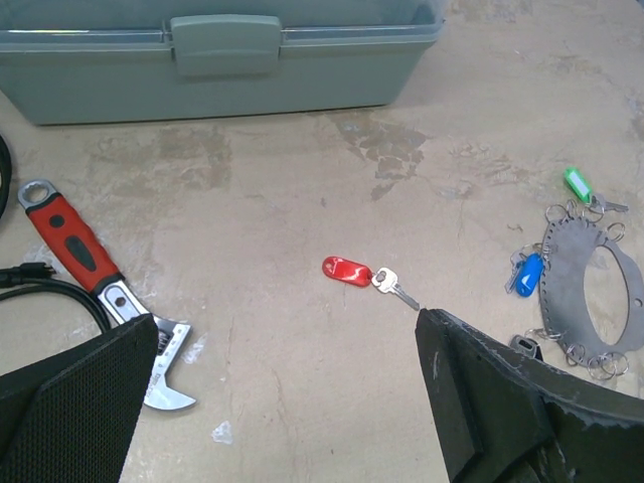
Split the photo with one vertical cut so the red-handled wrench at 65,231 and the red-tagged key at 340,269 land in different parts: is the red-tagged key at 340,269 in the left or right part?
right

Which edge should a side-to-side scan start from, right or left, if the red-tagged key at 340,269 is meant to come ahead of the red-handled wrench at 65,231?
right

